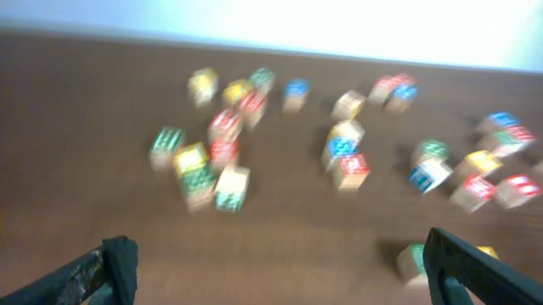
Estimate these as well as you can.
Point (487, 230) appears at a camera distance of 34.1 centimeters.
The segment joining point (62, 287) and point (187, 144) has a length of 33.4 centimeters.
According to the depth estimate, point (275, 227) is 31.5 centimeters from the camera.
